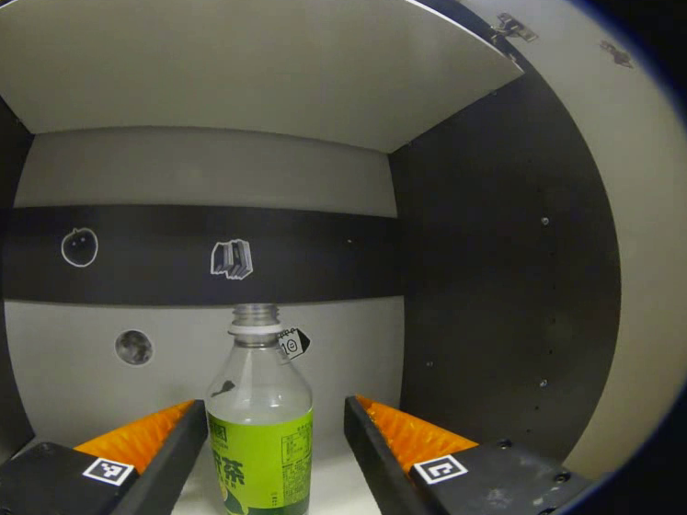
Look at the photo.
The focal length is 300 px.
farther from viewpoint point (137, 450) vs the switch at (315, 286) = not in the image
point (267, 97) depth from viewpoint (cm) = 26
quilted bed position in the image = not in view
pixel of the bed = no bed in view
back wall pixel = (202, 360)
